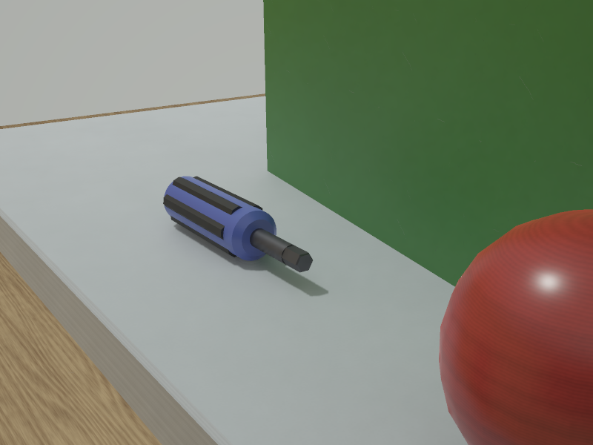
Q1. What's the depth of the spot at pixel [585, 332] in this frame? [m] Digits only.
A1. 0.149

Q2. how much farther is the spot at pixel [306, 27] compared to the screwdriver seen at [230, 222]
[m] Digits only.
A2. 0.066

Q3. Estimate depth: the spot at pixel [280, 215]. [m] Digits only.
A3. 0.389

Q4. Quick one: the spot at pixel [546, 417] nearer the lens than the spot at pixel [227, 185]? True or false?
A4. True

